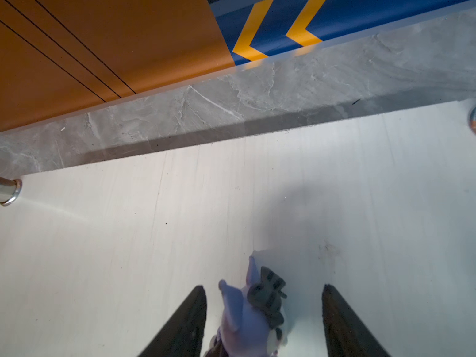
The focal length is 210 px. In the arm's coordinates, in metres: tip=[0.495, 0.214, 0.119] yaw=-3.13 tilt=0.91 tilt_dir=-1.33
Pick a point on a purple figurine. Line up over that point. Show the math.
Purple figurine: at (248, 339)
Going straight down, the gripper lands at: (266, 297)
Gap right in the image ≈ -0.007 m
Gap up in the image ≈ -0.015 m
Image right, in the arm's axes = (cos(yaw), sin(yaw)) = (cos(-3.13), sin(-3.13)) = (-1.000, -0.012)
Image up, in the arm's axes = (-sin(yaw), cos(yaw)) = (0.012, -1.000)
Move = gap right × image right + gap up × image up = -0.007 × (-1.000, -0.012) + (-0.015) × (0.012, -1.000) = (0.007, 0.015) m
New position = tip + move = (0.495, 0.214) + (0.007, 0.015) = (0.502, 0.229) m
Length of the move = √(0.007² + 0.015²) = 0.017 m
Lined up to begin with (within 0.02 m)? 0.017 < 0.02, so yes
